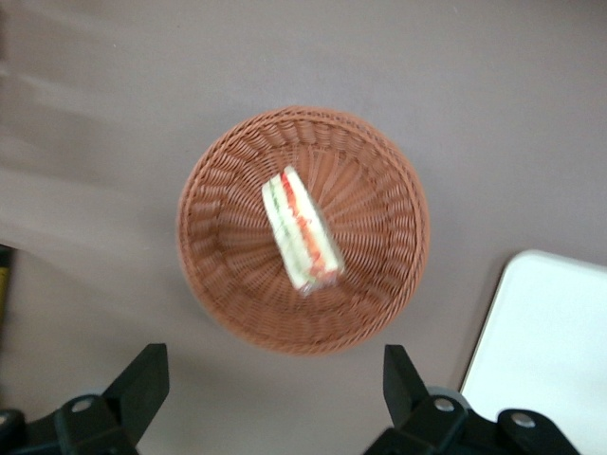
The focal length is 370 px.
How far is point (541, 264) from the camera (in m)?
0.481
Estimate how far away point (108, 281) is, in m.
0.498
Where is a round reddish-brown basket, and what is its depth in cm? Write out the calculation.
Pixel: (363, 184)
Edge pixels: (177, 230), (428, 230)
Size in the image = 428 - 177 = 251 px
Actual size ≈ 28.8 cm
Depth = focal length × actual size / size in the image = 370 × 28.8 / 251 = 42.5 cm
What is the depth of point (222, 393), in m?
0.521
